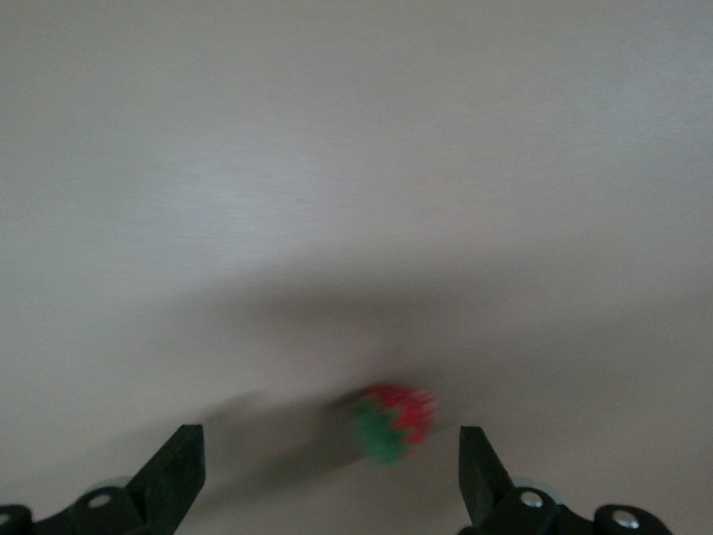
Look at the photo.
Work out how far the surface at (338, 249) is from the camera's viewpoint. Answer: About 0.187 m.
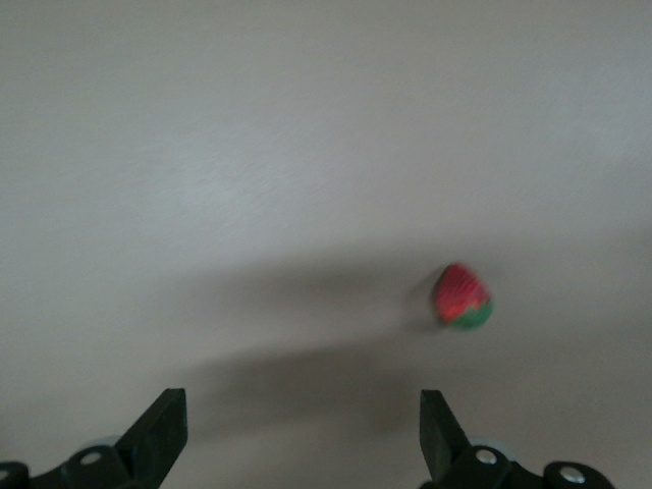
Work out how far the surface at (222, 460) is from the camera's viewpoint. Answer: About 0.239 m.
